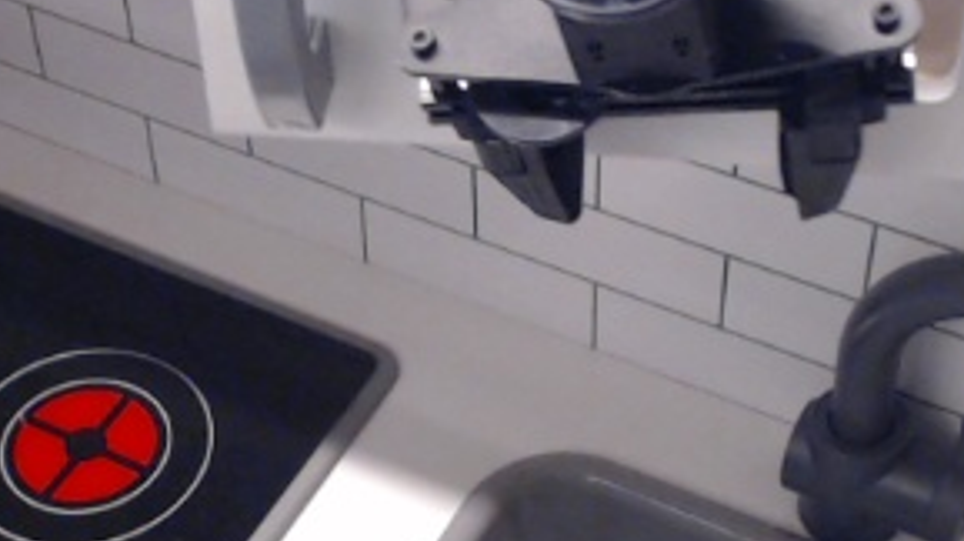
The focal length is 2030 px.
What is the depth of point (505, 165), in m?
0.428
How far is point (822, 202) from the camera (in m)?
0.442
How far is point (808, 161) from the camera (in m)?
0.420
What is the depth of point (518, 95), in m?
0.422
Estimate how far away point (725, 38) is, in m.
0.398
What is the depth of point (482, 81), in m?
0.407
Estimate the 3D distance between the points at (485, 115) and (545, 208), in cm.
4.0
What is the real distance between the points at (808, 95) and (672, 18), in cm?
4.7
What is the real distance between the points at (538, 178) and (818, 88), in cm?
6.4
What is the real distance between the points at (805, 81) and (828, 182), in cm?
3.2
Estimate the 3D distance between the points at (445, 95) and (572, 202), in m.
0.049
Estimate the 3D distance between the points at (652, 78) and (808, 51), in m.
0.031
